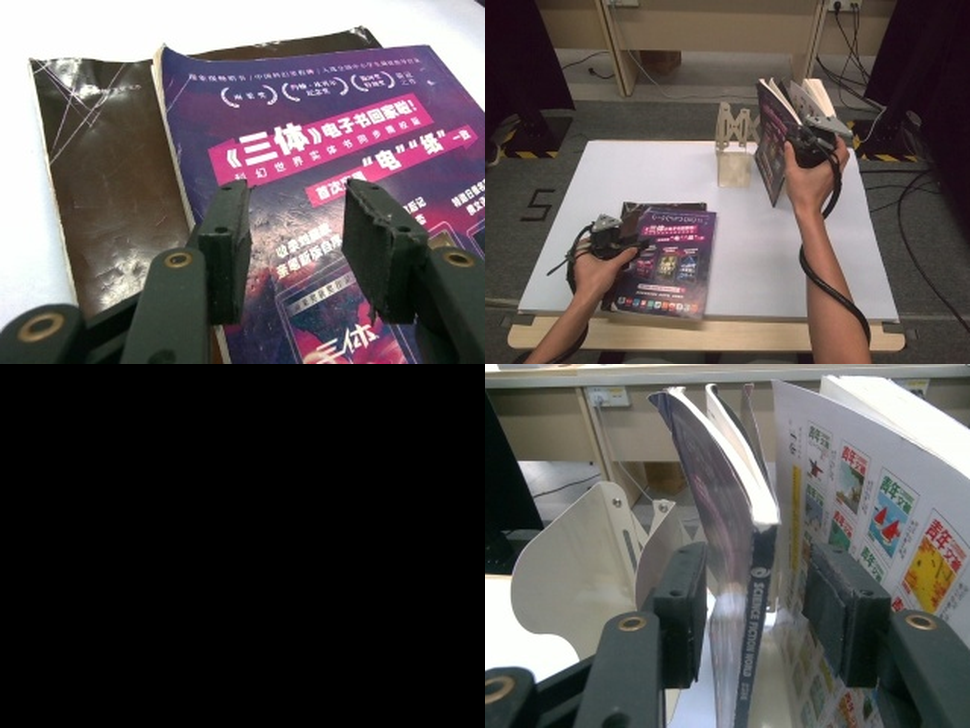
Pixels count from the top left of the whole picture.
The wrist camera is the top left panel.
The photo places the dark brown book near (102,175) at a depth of 145 millimetres.
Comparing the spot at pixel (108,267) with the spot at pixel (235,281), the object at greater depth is the spot at pixel (108,267).
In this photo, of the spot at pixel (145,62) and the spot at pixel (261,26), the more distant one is the spot at pixel (261,26).
